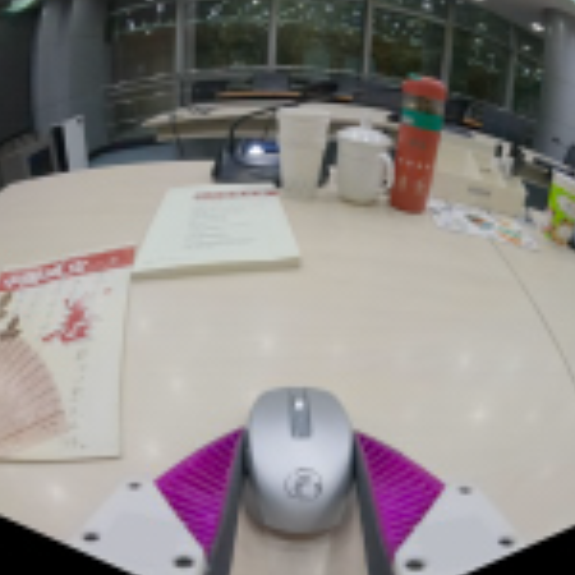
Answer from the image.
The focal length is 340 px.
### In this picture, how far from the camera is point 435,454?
0.186 meters.

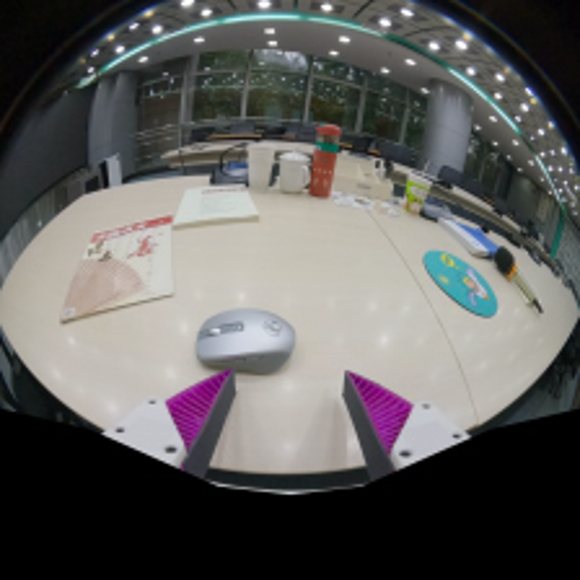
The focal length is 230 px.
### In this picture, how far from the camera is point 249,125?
3.404 meters.

